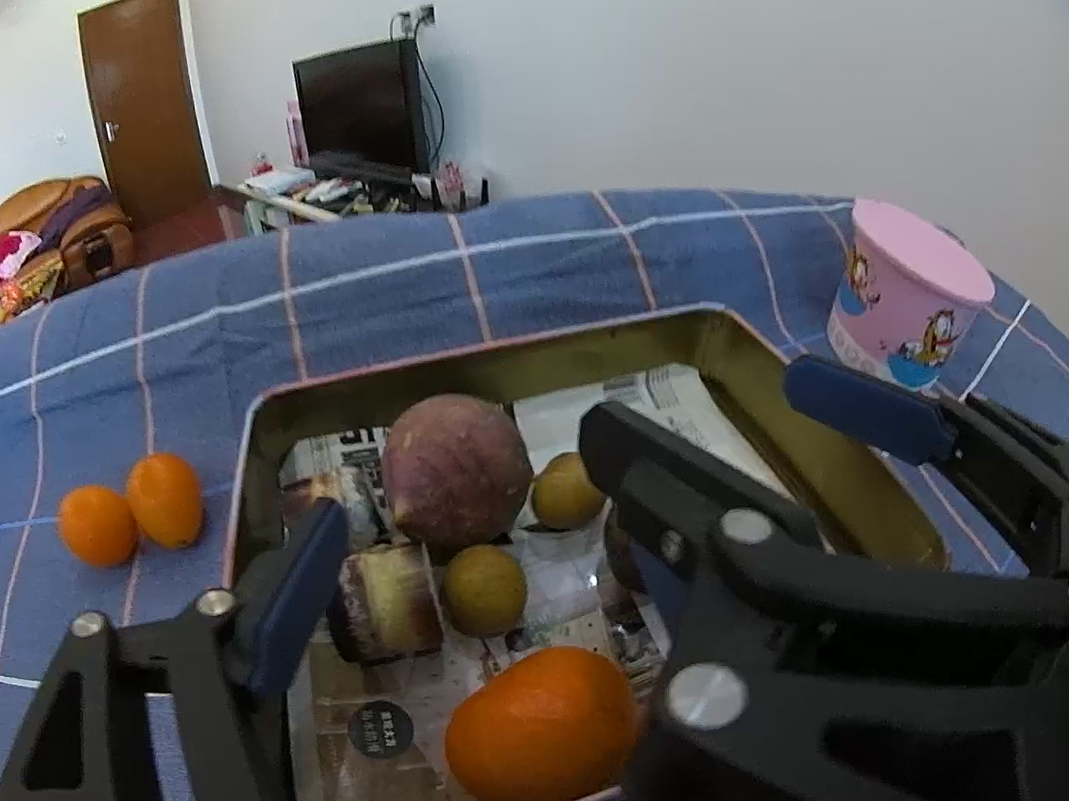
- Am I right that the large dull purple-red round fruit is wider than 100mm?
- No
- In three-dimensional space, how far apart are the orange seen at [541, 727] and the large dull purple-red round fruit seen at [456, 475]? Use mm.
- About 72mm
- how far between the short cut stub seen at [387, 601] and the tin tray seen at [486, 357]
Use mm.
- About 99mm
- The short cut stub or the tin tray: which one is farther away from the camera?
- The tin tray
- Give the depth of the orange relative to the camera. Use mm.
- About 81mm
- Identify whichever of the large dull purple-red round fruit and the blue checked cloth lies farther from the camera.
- The blue checked cloth
